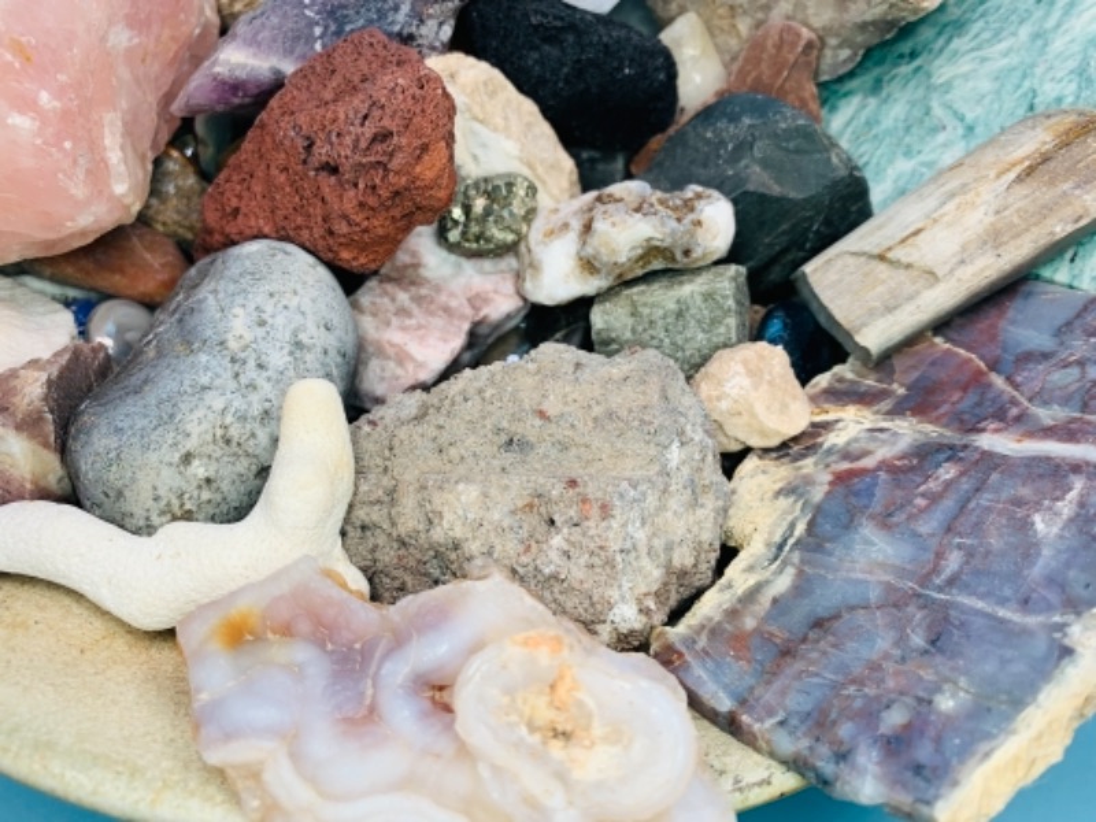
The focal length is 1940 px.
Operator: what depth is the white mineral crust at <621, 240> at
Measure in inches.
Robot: 15.3 inches
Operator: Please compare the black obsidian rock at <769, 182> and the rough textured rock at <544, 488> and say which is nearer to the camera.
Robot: the rough textured rock
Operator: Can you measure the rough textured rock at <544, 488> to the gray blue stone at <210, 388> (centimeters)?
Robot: 6.5 centimeters
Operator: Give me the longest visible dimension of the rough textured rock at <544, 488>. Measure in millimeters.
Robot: 66 millimeters
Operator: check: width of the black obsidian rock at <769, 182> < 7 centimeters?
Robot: yes
